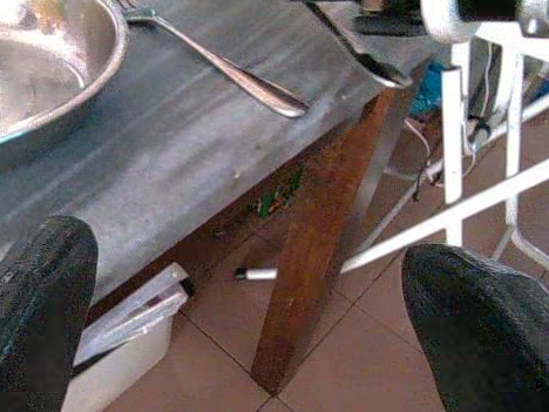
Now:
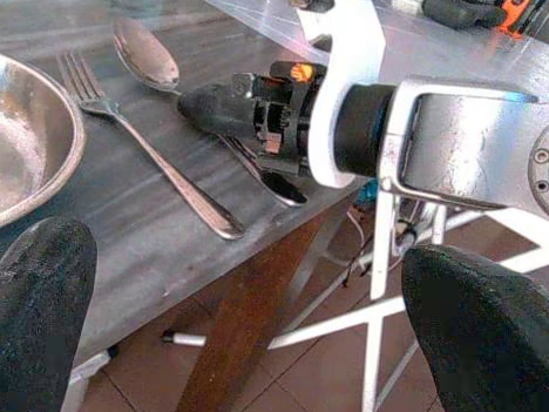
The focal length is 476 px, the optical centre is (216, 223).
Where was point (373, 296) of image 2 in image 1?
[449, 200]
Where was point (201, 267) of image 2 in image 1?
[269, 146]
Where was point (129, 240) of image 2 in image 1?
[190, 130]
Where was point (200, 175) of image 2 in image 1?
[251, 63]
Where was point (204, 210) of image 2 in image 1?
[262, 94]
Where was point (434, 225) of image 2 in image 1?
[509, 118]
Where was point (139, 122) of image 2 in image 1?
[179, 24]
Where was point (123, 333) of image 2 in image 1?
[200, 219]
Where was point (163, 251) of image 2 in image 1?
[227, 137]
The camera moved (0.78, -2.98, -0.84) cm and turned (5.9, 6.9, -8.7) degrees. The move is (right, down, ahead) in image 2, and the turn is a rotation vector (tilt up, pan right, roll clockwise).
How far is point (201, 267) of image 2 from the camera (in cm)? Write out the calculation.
In image 1: (269, 146)
Lens distortion: small
Without the rotation = (269, 146) rotated by (-5.9, -6.9, 8.7) degrees = (219, 200)
Disparity in y = 200 - 267 = -67 px
Pixels from centre = 200 - 223 = -23 px
Depth = (focal length × move down - pixels from centre × move ahead) / disparity = (476 × (-2.98) - (-23) × (-0.84)) / (-67) = (-1418.48 - 19.32) / (-67) = -1437.8 / (-67) = 21.5 cm
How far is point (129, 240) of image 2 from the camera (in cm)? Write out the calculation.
In image 1: (190, 130)
Lens distortion: small
Without the rotation = (190, 130) rotated by (-5.9, -6.9, 8.7) degrees = (144, 172)
Disparity in y = 172 - 240 = -68 px
Pixels from centre = 172 - 223 = -51 px
Depth = (focal length × move down - pixels from centre × move ahead) / disparity = (476 × (-2.98) - (-51) × (-0.84)) / (-68) = (-1418.48 - 42.84) / (-68) = -1461.32 / (-68) = 21.5 cm
